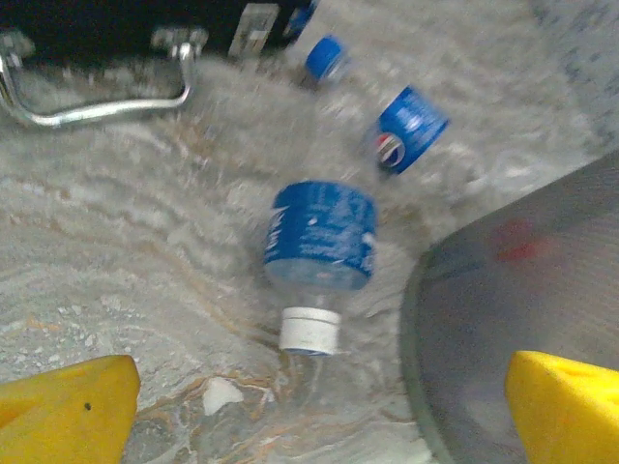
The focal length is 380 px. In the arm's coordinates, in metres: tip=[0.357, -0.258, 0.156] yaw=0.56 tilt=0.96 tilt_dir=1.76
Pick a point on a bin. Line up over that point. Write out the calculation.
Bin: pixel (503, 319)
Spot straight below the gripper: (206, 388)
Offset right in the picture ≈ 0.147 m
Offset up in the picture ≈ 0.037 m
Picture right, in the arm's axes = (cos(yaw), sin(yaw)) = (cos(0.56), sin(0.56)) = (0.847, 0.531)
Picture up, in the arm's axes = (-sin(yaw), cos(yaw)) = (-0.531, 0.847)
Move = offset right × picture right + offset up × picture up = 0.147 × (0.847, 0.531) + 0.037 × (-0.531, 0.847) = (0.105, 0.109) m
Goal = tip + move = (0.357, -0.258) + (0.105, 0.109) = (0.462, -0.149) m
Distance to move = √(0.105² + 0.109²) = 0.151 m
Lined up already (within 0.02 m)? 0.151 ≥ 0.02, so no
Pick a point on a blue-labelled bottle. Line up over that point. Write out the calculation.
Blue-labelled bottle: pixel (319, 237)
Spot straight below the gripper: (206, 388)
Offset right in the picture ≈ 0.037 m
Offset up in the picture ≈ 0.071 m
Picture right, in the arm's axes = (cos(yaw), sin(yaw)) = (cos(0.56), sin(0.56)) = (0.847, 0.531)
Picture up, in the arm's axes = (-sin(yaw), cos(yaw)) = (-0.531, 0.847)
Move = offset right × picture right + offset up × picture up = 0.037 × (0.847, 0.531) + 0.071 × (-0.531, 0.847) = (-0.006, 0.080) m
Goal = tip + move = (0.357, -0.258) + (-0.006, 0.080) = (0.351, -0.178) m
Distance to move = √((-0.006)² + 0.080²) = 0.080 m
Lined up already (within 0.02 m)? 0.080 ≥ 0.02, so no
